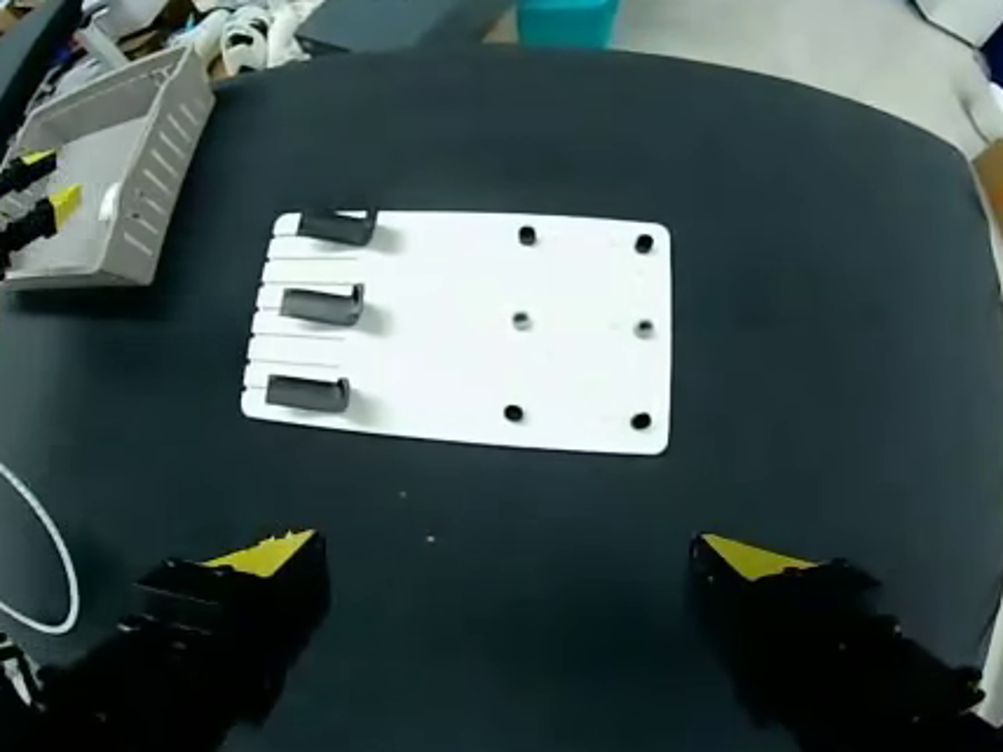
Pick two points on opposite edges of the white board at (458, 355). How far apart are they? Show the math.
Physical size ≈ 15.8 cm
Endpoints: (453, 440), (469, 214)
Size in the image = sqrt((469 - 453)^2 + (440 - 214)^2) = 227 px
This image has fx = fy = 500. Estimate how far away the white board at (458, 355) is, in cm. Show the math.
Depth = focal length * physical size / size in the image = 500 * 15.8 / 227 = 34.8 cm
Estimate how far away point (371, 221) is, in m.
0.322
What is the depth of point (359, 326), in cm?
33.1
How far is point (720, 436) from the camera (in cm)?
30.8
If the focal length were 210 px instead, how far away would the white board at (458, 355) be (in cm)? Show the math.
Depth = focal length * physical size / size in the image = 210 * 15.8 / 227 = 14.6 cm
